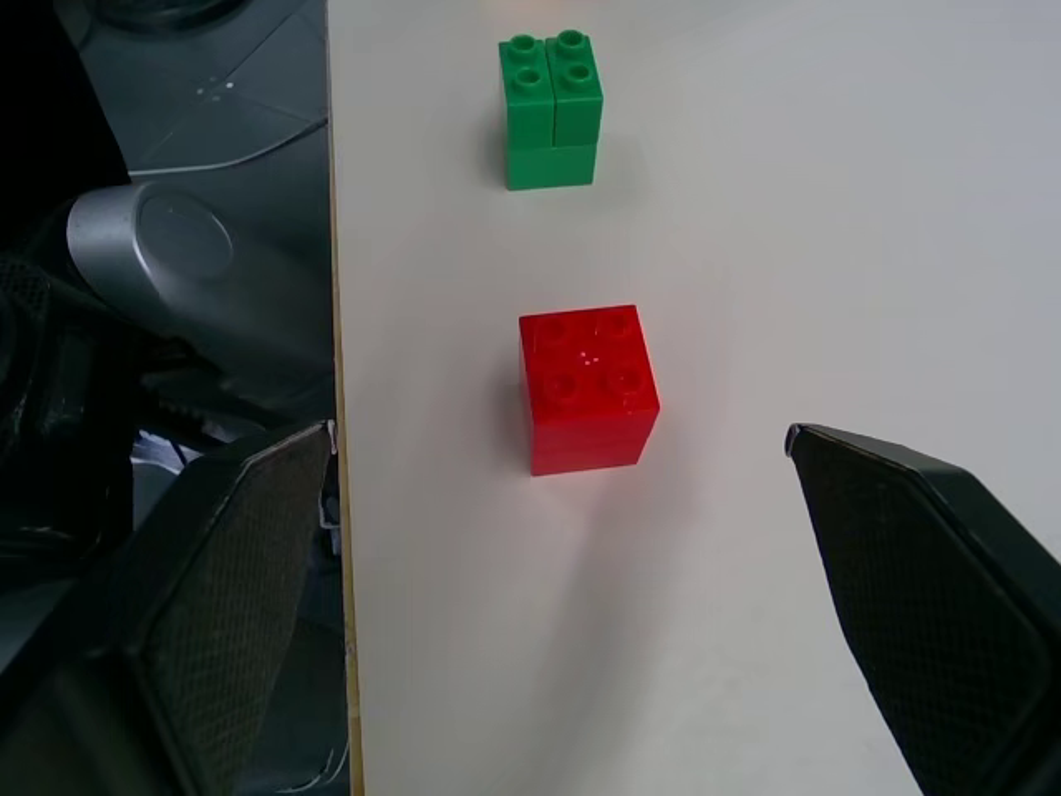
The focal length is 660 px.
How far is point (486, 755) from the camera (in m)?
0.15
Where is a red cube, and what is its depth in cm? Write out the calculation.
Position in the image: (587, 387)
Edge pixels: (528, 395), (655, 383)
Apparent span = sqrt((655 - 528)^2 + (395 - 383)^2) = 128 px
Real span ≈ 3.1 cm
Distance = focal length * real span / apparent span = 660 * 3.1 / 128 = 16.0 cm
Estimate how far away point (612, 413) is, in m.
0.15
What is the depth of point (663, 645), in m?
0.17
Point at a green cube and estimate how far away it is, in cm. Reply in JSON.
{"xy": [551, 110], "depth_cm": 20.4}
